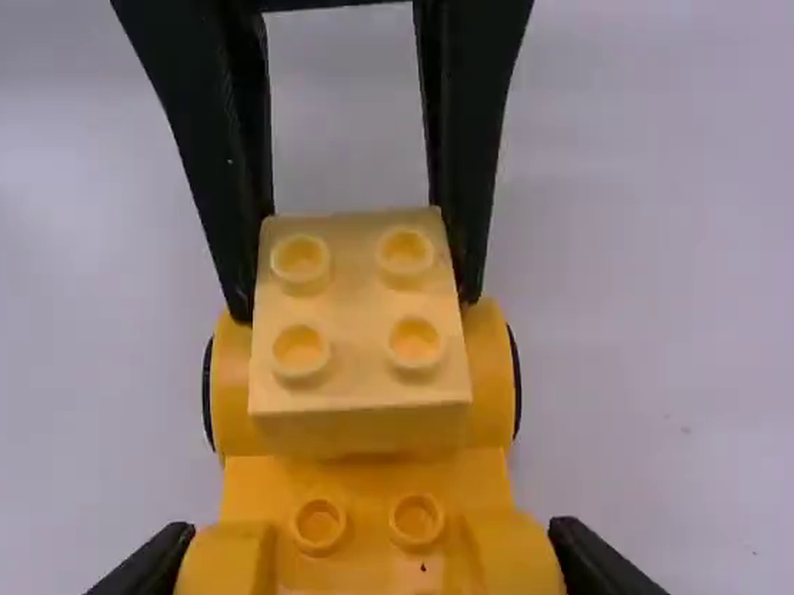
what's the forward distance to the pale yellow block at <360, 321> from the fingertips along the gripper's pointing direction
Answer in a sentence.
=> Along where the gripper points, the separation between its tips and the pale yellow block at <360, 321> is 1.1 centimeters.
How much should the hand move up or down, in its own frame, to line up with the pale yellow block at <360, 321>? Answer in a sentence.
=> The up/down offset of the pale yellow block at <360, 321> from the tool axis, in the gripper's frame, is 3.8 centimeters up.
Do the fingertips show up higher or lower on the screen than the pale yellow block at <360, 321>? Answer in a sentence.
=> In the picture, the fingertips appear lower than the pale yellow block at <360, 321>.
